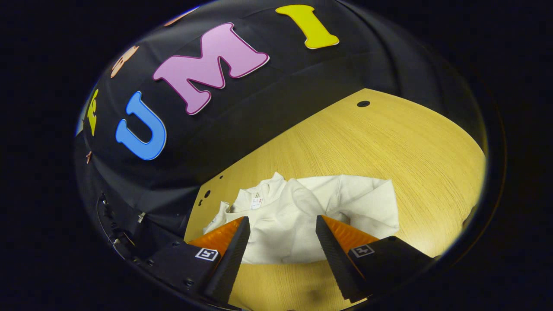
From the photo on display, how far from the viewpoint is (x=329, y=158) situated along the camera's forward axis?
378mm

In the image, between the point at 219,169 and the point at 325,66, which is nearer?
the point at 325,66

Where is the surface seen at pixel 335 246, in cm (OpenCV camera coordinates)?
(4.3, 7.3, 7.6)

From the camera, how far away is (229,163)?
24.09 inches

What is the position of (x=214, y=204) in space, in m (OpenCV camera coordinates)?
(-0.278, 0.233, 0.546)

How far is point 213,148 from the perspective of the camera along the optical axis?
20.39 inches

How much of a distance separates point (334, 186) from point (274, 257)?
224mm

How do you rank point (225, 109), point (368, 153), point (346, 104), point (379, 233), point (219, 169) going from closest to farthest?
point (379, 233), point (368, 153), point (225, 109), point (346, 104), point (219, 169)

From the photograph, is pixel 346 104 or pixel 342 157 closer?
pixel 342 157

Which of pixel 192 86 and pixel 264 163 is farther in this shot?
pixel 264 163

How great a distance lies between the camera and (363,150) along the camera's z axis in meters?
0.322

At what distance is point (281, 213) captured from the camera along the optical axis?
32.2 centimetres

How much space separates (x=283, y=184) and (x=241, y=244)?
29.5cm

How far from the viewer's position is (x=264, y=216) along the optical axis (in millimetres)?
346

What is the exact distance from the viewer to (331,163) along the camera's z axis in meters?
0.363

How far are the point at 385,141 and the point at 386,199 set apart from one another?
20.3 cm

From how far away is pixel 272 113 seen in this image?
1.677 feet

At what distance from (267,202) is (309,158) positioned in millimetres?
199

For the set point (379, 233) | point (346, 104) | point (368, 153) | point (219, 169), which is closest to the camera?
point (379, 233)

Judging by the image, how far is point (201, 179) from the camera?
2.069 ft

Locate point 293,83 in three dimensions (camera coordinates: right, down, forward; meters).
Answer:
(0.066, -0.333, 0.461)

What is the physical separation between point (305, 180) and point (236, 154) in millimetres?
349

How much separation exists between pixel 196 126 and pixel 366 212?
56.2cm
